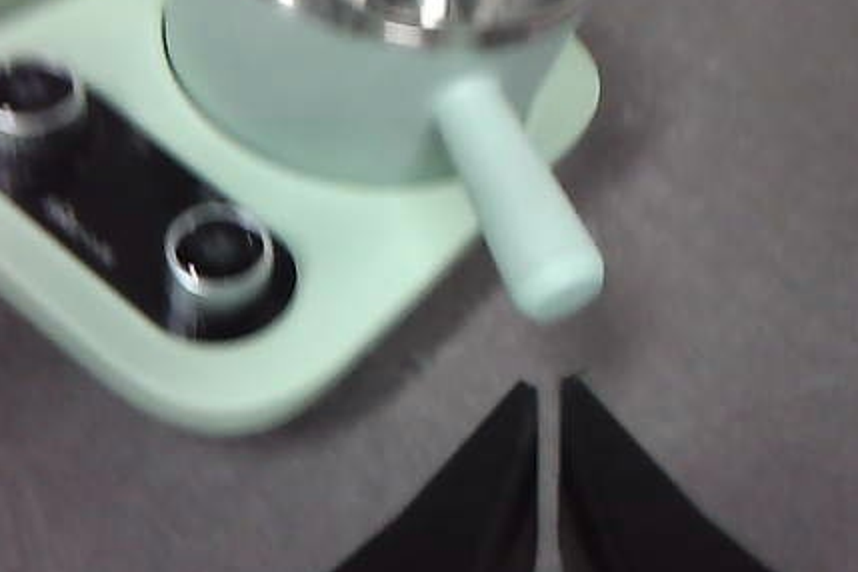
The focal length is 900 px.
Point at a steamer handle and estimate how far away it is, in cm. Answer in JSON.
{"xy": [519, 199], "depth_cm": 28.8}
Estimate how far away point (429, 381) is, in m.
0.37
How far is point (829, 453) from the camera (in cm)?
41.8
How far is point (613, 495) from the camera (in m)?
0.09
